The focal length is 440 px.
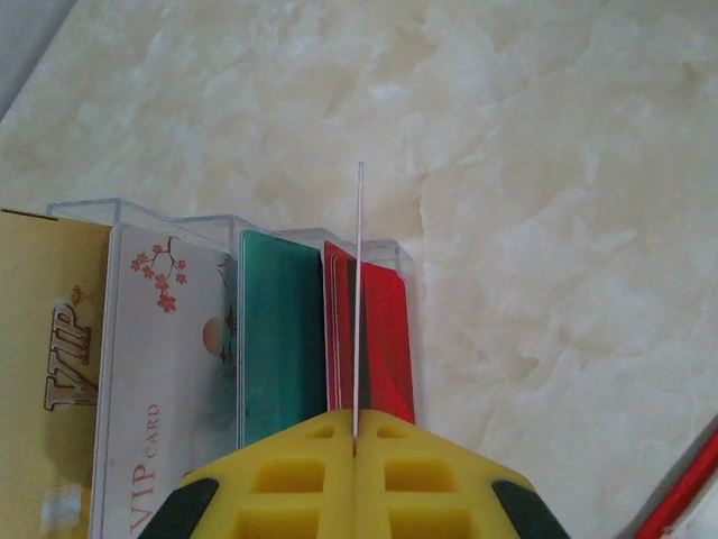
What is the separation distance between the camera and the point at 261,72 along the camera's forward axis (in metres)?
0.241

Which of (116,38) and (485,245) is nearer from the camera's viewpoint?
(485,245)

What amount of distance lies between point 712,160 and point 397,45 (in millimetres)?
155

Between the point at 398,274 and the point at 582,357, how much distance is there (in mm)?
85

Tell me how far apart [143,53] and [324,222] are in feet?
0.521

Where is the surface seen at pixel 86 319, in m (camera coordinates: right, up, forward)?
(-0.073, -0.013, 0.121)

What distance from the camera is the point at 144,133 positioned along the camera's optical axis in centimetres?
24.7

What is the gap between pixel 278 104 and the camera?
0.770ft

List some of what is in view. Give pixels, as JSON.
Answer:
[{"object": "clear tray", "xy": [200, 229]}]

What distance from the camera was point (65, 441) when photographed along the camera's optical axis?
113 millimetres

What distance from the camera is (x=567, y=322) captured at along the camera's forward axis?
0.614 ft

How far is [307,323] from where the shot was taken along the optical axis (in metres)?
0.152

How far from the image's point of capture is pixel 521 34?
21.8cm

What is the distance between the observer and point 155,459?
0.118 meters

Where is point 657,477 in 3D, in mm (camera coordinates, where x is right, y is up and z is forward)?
(119, -79, 170)

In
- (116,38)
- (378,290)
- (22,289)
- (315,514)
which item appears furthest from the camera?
(116,38)

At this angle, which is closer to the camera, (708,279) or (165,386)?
(165,386)

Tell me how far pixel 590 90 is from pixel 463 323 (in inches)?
4.97
